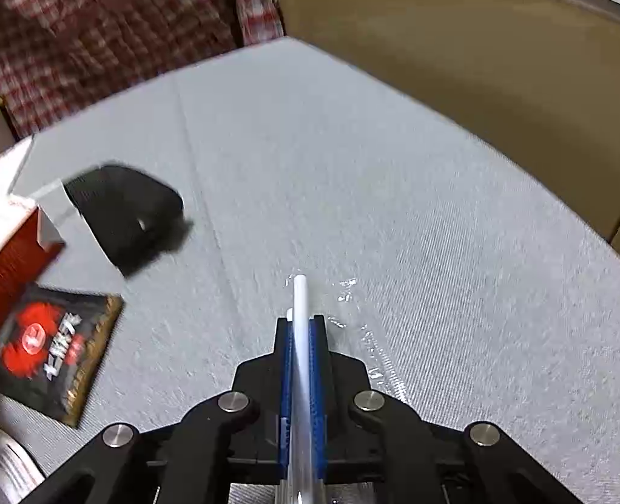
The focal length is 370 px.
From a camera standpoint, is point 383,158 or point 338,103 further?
point 338,103

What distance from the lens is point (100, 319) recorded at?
167mm

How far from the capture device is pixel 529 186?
19.9cm

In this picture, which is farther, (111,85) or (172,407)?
(111,85)

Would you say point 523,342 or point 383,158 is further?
point 383,158

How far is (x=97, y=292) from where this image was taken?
18.4cm

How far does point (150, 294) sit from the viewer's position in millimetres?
180

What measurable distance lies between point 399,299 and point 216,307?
84mm

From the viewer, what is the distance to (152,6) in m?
0.600

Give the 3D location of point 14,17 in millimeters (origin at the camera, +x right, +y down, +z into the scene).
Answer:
(-684, -539, 524)

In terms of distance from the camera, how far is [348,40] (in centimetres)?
41.4

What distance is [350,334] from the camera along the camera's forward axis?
154 millimetres

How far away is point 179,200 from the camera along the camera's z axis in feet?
0.648

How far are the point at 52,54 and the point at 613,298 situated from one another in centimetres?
105.7

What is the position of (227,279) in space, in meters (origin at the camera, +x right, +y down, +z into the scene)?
(-0.041, 0.013, 0.182)

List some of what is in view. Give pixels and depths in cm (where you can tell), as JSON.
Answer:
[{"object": "table", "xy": [421, 206], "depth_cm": 19.9}, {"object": "clear wrapper", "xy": [299, 388]}]

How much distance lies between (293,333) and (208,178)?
6.22 inches

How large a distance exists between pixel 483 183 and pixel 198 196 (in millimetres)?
178
